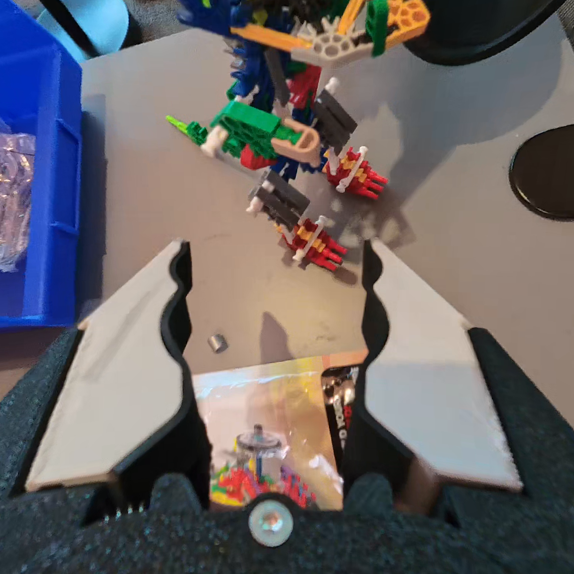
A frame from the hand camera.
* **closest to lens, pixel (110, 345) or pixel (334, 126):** pixel (110, 345)
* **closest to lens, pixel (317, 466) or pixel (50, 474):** pixel (50, 474)
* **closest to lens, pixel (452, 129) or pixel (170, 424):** pixel (170, 424)
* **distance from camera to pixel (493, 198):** 24.4 centimeters
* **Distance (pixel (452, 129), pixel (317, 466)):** 23.4 centimeters
